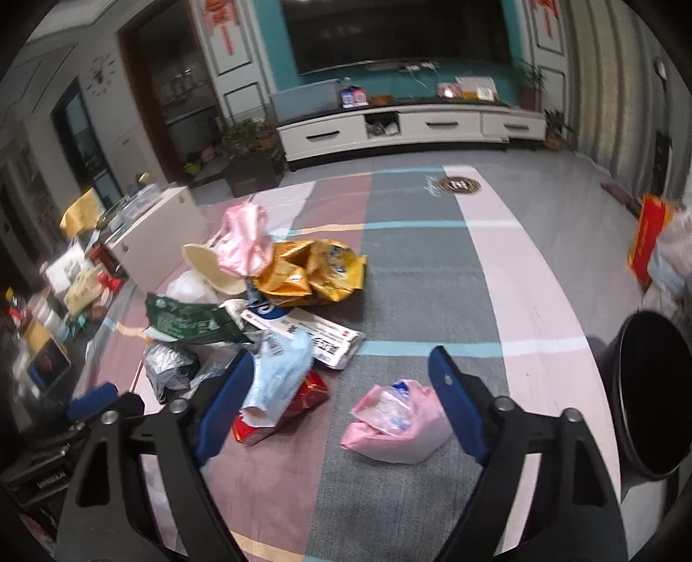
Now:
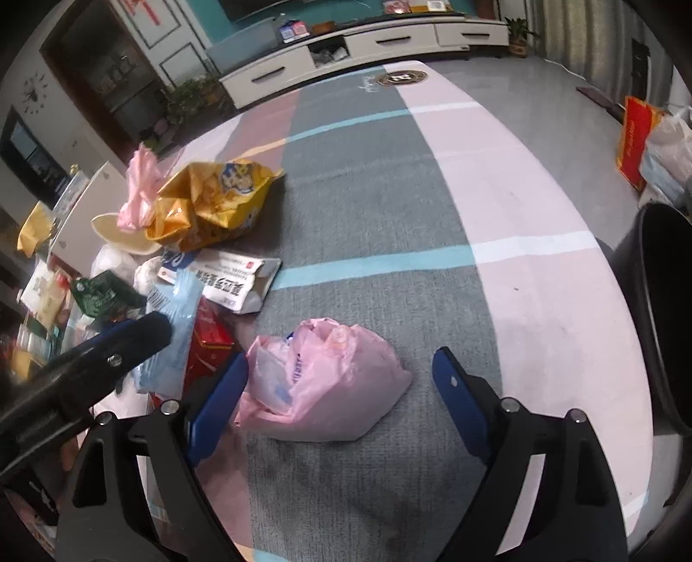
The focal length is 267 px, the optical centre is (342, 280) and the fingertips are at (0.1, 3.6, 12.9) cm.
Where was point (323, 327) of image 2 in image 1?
[417, 386]
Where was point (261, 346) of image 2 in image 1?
[382, 393]
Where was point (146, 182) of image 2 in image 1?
[258, 237]
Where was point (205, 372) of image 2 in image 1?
[299, 407]
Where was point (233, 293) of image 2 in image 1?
[329, 352]
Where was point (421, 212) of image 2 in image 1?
[472, 315]
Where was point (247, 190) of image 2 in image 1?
[340, 270]
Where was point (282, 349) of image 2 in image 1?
[395, 395]
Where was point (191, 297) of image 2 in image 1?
[309, 351]
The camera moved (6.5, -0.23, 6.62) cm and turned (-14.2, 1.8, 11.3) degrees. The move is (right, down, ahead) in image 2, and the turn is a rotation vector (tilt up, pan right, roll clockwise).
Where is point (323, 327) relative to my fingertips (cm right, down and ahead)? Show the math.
Same point in image 1: (417, 386)
Lens distortion: too large to triangulate
Depth: about 11.1 cm
Right of the camera = (x - centre x) * depth / focal length = (323 - 342) * 11.1 / 267 = -0.8 cm
Down from the camera = (y - centre y) * depth / focal length = (327 - 280) * 11.1 / 267 = 2.0 cm
Offset = (right, down, depth) - fingertips = (-0.8, 2.0, 11.1) - (0.1, 3.6, 12.9) = (-0.9, -1.6, -1.8) cm
If I closed now, would that point be between the fingertips? no
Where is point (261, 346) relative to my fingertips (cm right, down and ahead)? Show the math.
Same point in image 1: (382, 393)
Lens distortion: too large to triangulate
Depth: about 10.9 cm
Right of the camera: about -3.5 cm
Down from the camera: about 2.9 cm
Offset = (right, down, depth) - fingertips = (-3.5, 2.9, 10.9) - (0.1, 3.6, 12.9) = (-3.6, -0.7, -2.0) cm
If I closed now, would that point be between the fingertips? maybe
